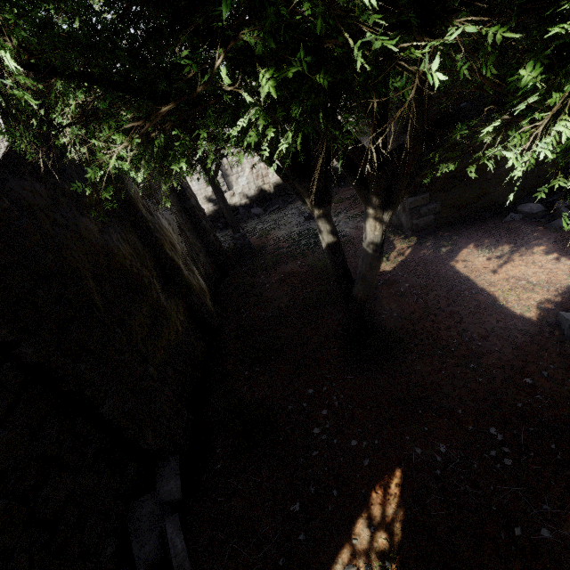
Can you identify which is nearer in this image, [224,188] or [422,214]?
[422,214]

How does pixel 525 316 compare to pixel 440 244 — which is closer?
pixel 525 316

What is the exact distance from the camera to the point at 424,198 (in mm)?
9781

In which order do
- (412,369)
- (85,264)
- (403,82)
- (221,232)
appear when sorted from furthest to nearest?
(221,232), (412,369), (85,264), (403,82)

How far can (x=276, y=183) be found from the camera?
19.8 m

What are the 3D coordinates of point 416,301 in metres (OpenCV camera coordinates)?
(3.62, 0.45, 7.86)

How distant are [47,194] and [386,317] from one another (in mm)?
7770

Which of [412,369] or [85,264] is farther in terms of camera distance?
[412,369]

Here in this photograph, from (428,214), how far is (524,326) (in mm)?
5191

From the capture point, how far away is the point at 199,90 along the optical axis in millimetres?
1900

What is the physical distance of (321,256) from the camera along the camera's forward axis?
11453 millimetres

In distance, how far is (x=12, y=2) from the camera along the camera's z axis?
170cm

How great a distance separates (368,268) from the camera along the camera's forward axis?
18.0 feet

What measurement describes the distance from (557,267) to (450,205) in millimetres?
3863

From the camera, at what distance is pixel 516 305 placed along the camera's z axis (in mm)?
6672

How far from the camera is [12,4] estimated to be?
1702 millimetres

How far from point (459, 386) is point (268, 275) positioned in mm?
8028

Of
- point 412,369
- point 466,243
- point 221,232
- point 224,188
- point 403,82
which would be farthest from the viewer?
point 224,188

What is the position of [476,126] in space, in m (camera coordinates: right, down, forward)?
(5.85, -4.87, 8.73)

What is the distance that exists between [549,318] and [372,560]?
587cm

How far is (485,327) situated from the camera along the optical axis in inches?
255

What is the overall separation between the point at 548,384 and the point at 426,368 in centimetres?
197

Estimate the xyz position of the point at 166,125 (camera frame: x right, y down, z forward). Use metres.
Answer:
(-1.05, -1.43, 2.54)
